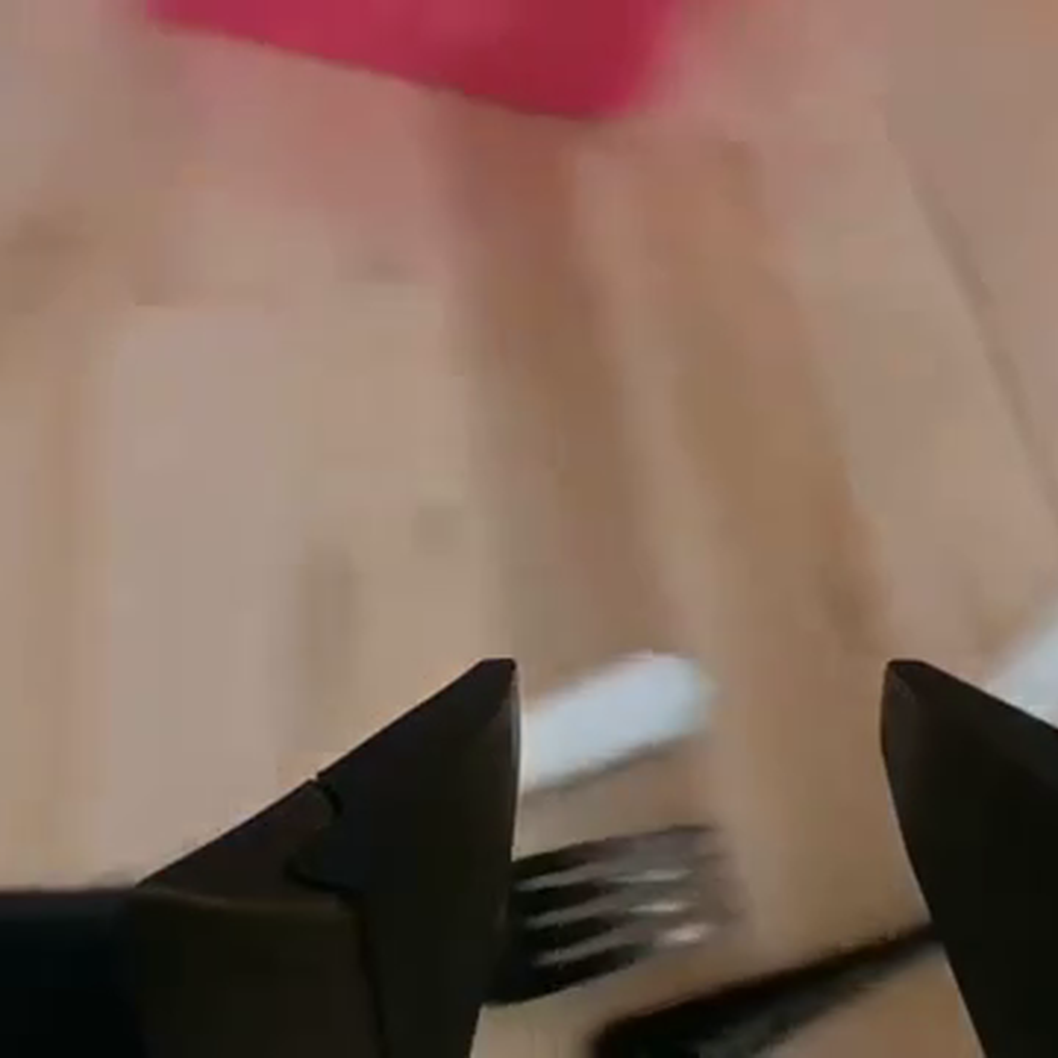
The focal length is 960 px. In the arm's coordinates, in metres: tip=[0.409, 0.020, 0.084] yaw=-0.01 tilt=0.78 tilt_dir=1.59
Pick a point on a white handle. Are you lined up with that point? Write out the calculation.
White handle: pixel (612, 709)
Where the gripper would land if lowered vertically: (684, 816)
Gap right in the picture: about -0.013 m
Gap up in the picture: about 0.020 m
Picture right, in the arm's axes = (cos(yaw), sin(yaw)) = (cos(-0.01), sin(-0.01)) = (1.000, -0.010)
Picture up, in the arm's axes = (-sin(yaw), cos(yaw)) = (0.010, 1.000)
Move = gap right * picture right + gap up * picture up = -0.013 * (1.000, -0.010) + 0.020 * (0.010, 1.000) = (-0.013, 0.020) m
New position = tip + move = (0.409, 0.020) + (-0.013, 0.020) = (0.396, 0.040) m
Distance to move = sqrt((-0.013)^2 + 0.020^2) = 0.024 m
Lined up (within 0.02 m)? 0.024 >= 0.02, so no
